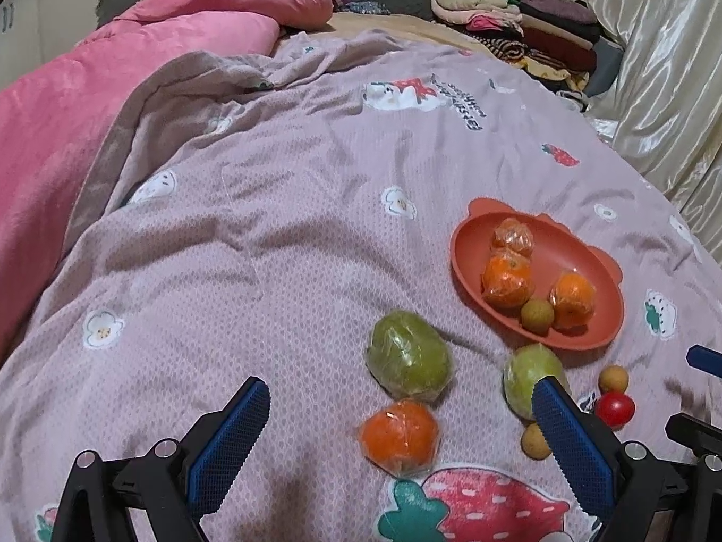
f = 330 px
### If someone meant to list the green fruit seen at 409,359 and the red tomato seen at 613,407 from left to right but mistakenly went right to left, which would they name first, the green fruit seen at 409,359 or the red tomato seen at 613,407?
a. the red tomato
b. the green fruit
a.

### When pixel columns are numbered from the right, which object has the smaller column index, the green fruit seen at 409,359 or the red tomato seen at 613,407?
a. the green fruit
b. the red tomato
b.

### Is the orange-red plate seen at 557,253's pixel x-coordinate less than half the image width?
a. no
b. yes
a.

